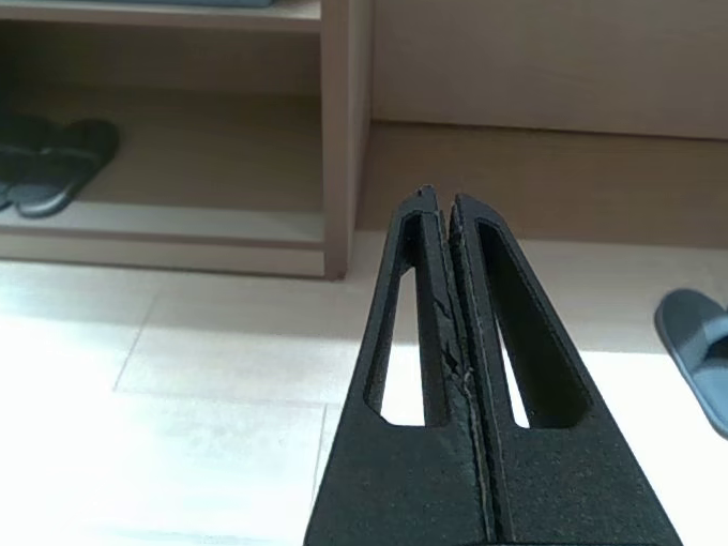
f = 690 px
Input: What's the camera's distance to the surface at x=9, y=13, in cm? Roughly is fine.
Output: Its depth is about 89 cm.
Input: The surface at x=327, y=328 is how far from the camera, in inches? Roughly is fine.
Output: About 41 in.
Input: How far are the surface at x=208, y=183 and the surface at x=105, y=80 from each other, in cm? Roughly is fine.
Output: Straight line: 47 cm.
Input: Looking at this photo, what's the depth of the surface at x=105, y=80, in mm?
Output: Looks like 1476 mm.
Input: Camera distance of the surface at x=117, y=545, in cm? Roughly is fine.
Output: That's 79 cm.
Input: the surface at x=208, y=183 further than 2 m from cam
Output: no
